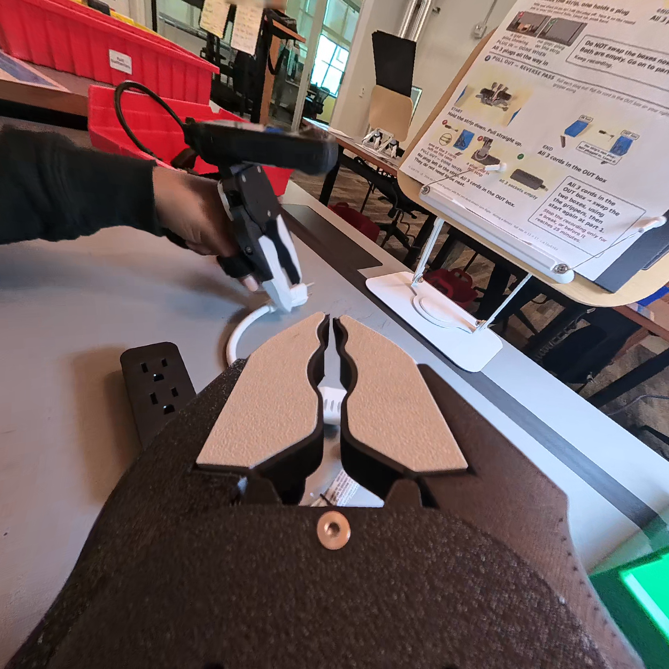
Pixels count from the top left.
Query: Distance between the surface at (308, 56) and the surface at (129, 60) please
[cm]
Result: ~575.0cm
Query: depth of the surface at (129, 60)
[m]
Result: ~0.627m
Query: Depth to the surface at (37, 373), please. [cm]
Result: ~20.1cm
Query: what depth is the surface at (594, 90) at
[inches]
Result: ~12.1in
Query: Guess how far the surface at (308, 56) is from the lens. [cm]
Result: ~470.6cm
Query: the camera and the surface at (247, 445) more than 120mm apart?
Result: No
